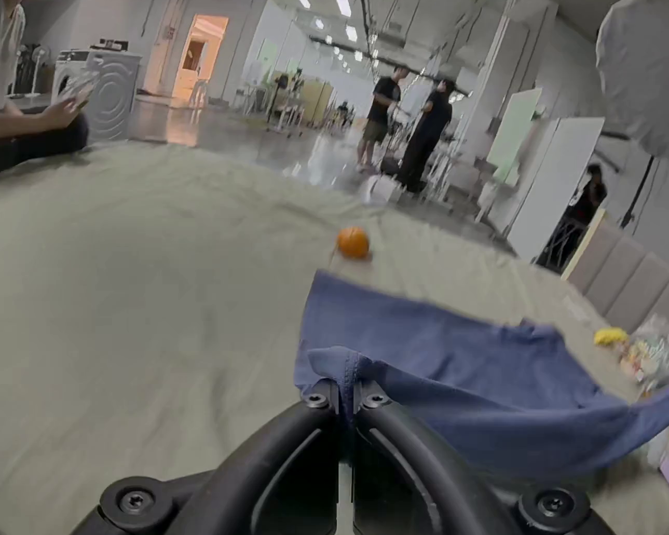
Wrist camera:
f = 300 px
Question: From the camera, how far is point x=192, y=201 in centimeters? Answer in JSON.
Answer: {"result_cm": 61.7}

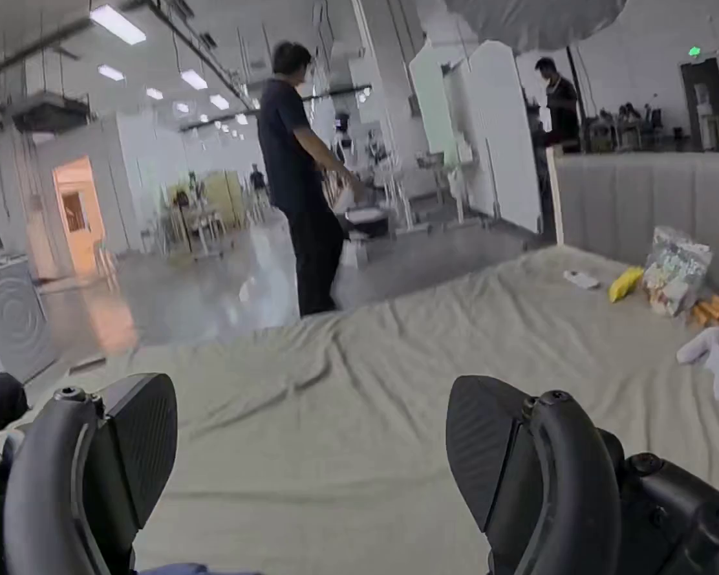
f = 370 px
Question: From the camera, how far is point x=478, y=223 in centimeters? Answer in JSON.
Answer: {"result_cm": 411.2}

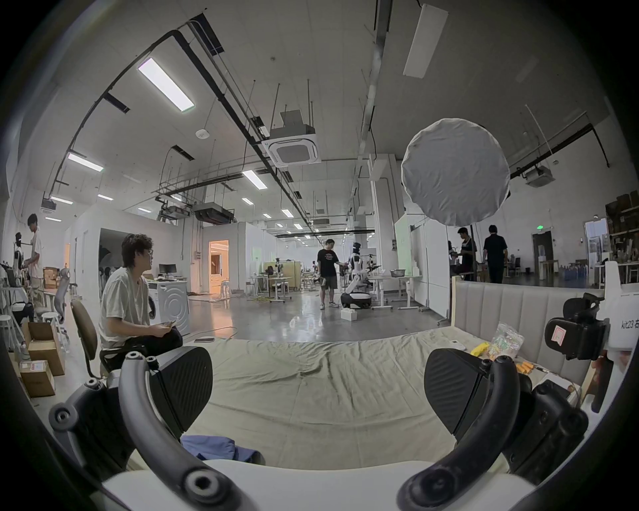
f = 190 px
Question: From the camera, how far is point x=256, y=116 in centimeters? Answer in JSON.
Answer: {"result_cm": 421.9}

